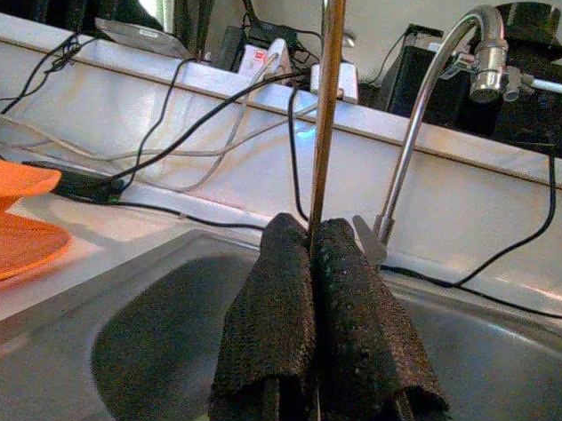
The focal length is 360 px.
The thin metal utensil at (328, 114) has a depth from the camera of 3.0 inches.
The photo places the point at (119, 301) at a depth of 9.9 inches.
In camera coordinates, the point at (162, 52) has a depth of 20.6 inches.
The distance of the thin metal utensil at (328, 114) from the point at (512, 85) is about 11.7 inches.
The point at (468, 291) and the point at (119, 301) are 19.8 inches apart.
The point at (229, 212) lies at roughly 22.0 inches from the camera.
